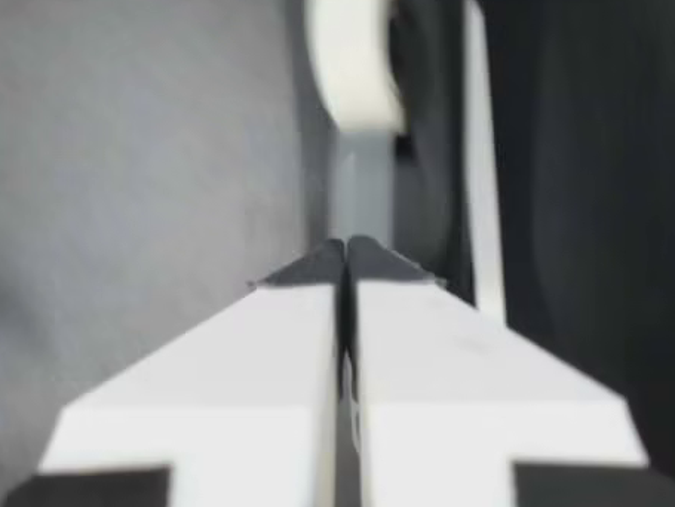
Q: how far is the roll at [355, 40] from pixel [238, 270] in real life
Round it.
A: ~11 centimeters
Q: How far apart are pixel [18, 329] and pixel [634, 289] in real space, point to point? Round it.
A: ~25 centimeters
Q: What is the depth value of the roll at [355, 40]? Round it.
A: ~29 centimeters
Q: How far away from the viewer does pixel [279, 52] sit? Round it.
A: ~37 centimeters
